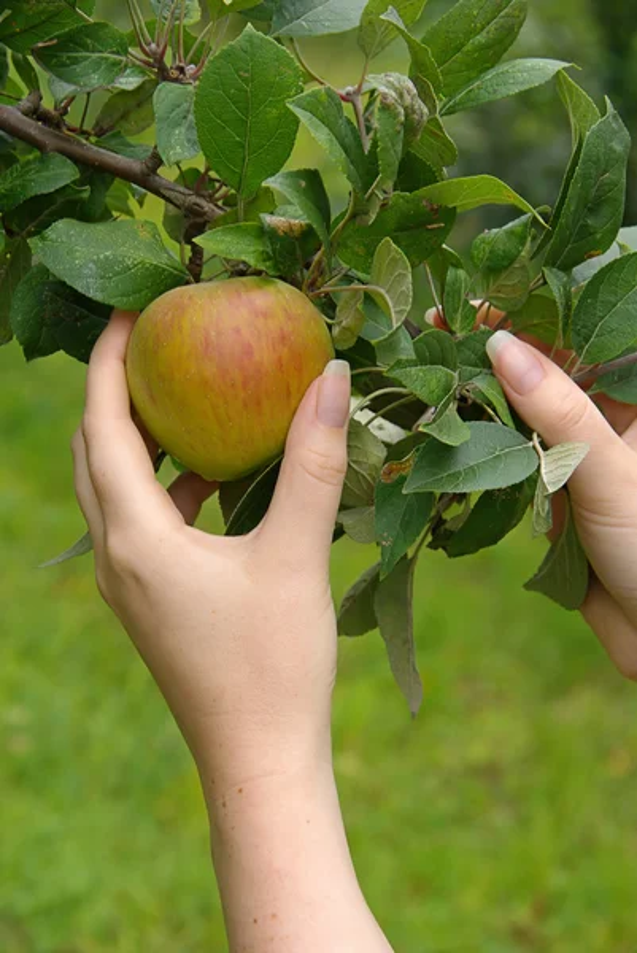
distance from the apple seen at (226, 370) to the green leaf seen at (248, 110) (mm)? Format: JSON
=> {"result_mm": 95}
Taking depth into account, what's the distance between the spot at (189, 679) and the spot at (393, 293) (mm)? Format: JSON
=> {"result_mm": 167}
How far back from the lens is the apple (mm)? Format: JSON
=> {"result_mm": 638}
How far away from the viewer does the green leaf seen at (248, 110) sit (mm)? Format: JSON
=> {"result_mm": 627}
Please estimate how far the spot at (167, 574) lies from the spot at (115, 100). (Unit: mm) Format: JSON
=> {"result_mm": 199}
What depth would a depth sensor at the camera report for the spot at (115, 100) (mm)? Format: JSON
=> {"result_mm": 706}
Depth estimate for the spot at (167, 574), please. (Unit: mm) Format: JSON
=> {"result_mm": 654}
